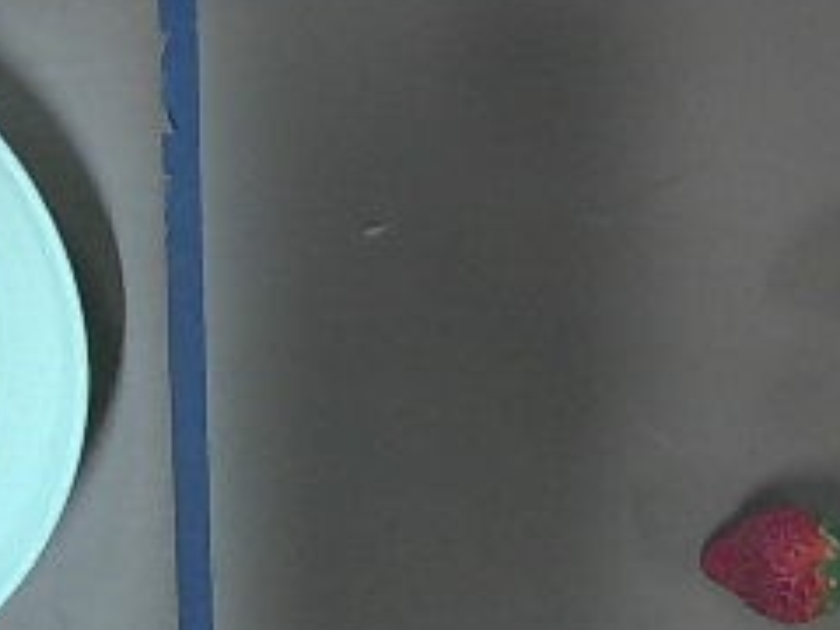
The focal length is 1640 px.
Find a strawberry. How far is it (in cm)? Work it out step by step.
Pixel: (785, 561)
Edge pixels: (754, 611), (803, 514)
Size in the image = √((803 - 754)² + (611 - 514)²) = 109 px
Actual size ≈ 3.1 cm
Depth = focal length × actual size / size in the image = 1640 × 3.1 / 109 = 46.6 cm
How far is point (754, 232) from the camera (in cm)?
44.2
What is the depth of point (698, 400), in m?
0.45
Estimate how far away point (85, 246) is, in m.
0.44
